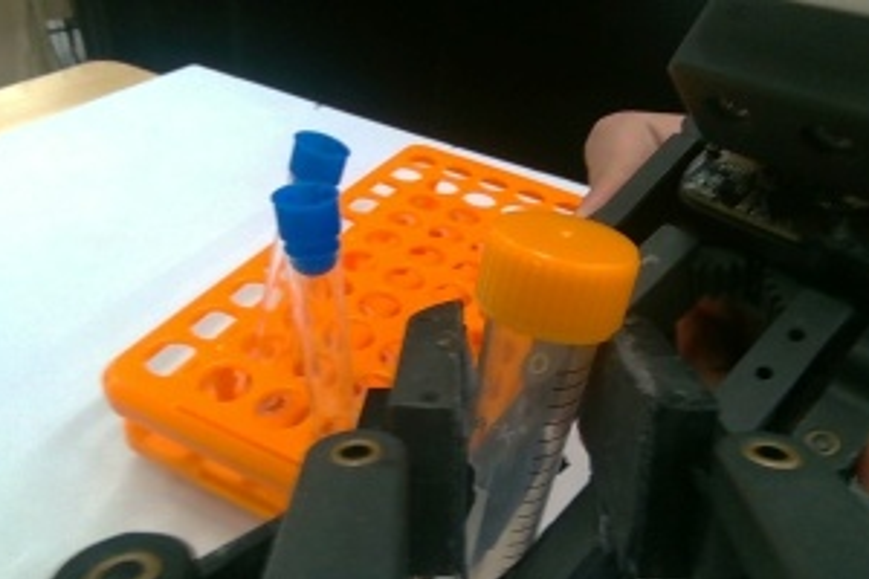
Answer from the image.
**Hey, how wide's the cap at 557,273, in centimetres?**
2.0 cm or so.

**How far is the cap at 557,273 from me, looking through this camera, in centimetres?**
I'd say 8.0 cm.

